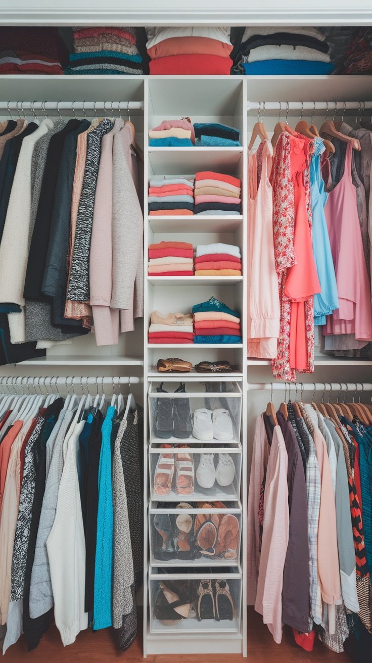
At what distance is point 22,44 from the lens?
1.52m

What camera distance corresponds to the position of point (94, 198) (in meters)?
1.43

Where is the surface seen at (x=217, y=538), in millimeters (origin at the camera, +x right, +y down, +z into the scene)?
(133, 874, 1522)

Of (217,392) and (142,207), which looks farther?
(142,207)

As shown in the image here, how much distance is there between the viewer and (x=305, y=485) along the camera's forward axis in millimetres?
1400

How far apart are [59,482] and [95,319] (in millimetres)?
667

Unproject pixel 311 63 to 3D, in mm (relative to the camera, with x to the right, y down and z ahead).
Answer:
(545, -1164, 1565)

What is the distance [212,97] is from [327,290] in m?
1.04

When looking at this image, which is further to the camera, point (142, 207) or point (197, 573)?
point (142, 207)

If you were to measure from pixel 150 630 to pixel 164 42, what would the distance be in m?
2.48

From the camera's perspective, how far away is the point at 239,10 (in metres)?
1.04

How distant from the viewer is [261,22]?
42.8 inches

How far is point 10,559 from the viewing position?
4.66 feet

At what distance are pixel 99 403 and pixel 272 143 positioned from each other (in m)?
1.46

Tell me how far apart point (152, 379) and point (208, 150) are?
1.00 metres

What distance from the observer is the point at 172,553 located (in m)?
1.53

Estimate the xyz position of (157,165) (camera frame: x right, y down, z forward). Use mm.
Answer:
(-137, -799, 1736)

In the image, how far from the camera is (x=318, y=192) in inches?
61.0

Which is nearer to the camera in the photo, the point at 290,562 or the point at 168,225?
the point at 290,562

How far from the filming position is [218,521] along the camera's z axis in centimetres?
152

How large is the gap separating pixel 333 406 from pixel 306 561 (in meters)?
0.64
